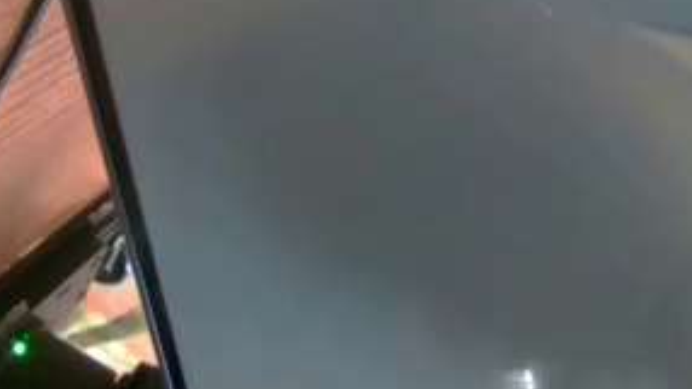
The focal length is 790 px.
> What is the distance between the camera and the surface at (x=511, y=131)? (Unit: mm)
approx. 66 mm
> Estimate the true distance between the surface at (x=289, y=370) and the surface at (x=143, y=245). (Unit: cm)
approx. 1.8 cm
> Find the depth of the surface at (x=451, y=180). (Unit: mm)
approx. 68 mm
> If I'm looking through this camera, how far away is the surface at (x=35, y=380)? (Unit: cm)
approx. 47.2 cm
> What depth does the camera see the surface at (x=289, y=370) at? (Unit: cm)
approx. 7.7 cm
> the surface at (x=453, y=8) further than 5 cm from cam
yes
